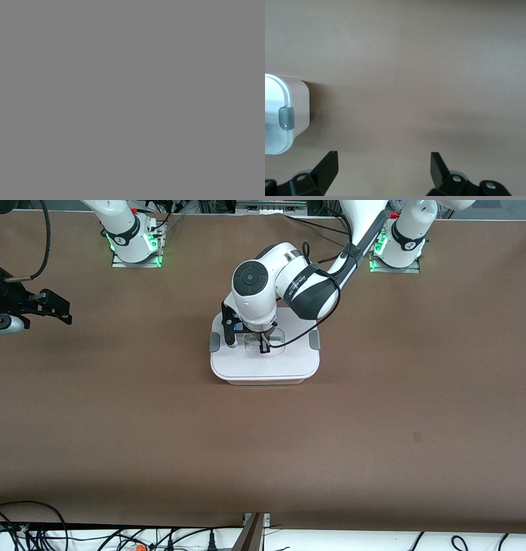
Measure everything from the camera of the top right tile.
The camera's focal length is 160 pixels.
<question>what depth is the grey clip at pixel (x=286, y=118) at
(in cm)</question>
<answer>~43.3 cm</answer>
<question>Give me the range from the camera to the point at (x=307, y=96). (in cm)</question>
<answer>~55.5 cm</answer>
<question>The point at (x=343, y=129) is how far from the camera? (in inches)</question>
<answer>~23.4 in</answer>
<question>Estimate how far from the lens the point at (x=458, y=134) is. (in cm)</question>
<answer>~57.6 cm</answer>
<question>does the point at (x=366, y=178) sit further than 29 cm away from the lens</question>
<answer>Yes</answer>
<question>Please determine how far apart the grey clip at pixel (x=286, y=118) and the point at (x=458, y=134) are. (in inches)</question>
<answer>~21.9 in</answer>
